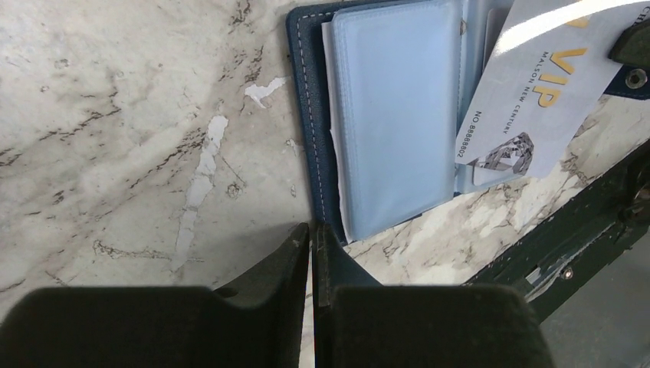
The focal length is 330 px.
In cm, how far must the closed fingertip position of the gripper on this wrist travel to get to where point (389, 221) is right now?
3.8

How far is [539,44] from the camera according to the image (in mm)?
137

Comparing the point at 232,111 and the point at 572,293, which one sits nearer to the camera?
the point at 232,111

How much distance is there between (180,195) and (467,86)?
0.133m

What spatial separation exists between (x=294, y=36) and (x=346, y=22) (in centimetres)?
1.8

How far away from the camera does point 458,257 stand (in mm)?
216

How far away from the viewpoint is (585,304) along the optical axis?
0.350 metres

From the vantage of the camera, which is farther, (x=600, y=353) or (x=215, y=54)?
(x=600, y=353)

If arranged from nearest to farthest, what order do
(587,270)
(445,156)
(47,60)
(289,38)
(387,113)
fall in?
(47,60), (289,38), (387,113), (445,156), (587,270)

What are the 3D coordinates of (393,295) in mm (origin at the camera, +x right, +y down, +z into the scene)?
(7, 11, 33)

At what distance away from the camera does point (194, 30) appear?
0.105 metres

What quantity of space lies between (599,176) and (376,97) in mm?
244

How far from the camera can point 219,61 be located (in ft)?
0.364

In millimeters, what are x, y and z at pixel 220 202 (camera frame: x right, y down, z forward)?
(-42, 6, 129)

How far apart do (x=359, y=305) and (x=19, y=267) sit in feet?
0.417

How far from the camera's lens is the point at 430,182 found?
163mm

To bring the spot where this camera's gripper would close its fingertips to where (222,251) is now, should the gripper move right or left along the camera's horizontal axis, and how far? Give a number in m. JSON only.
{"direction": "left", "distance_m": 0.036}

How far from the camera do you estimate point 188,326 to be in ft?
0.104

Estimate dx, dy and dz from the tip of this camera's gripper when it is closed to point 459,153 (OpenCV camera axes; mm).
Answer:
(74, -36, 19)

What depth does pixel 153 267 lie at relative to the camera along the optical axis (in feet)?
0.414

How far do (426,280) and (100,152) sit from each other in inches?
7.23

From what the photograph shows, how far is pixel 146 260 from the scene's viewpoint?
4.88 inches

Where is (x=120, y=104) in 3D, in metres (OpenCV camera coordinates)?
(-0.065, -0.026, 0.103)

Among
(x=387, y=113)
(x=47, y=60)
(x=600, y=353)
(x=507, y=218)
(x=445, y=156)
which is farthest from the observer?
(x=600, y=353)

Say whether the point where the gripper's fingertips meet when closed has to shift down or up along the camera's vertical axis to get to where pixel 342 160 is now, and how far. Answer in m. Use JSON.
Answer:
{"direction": "up", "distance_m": 0.030}

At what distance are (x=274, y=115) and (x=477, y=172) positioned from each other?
0.366 feet

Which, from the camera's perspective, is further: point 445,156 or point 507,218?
point 507,218
